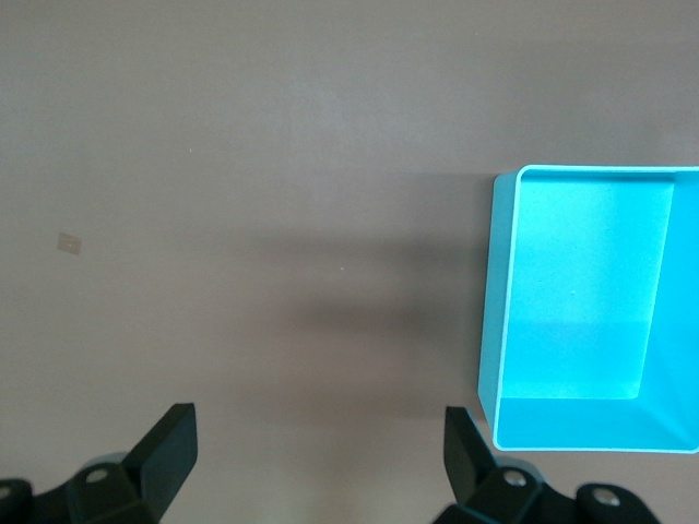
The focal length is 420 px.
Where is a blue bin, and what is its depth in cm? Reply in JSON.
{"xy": [591, 354], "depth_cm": 56.1}
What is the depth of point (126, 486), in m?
0.105
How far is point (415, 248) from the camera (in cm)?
53.8
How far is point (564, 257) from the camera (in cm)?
53.5
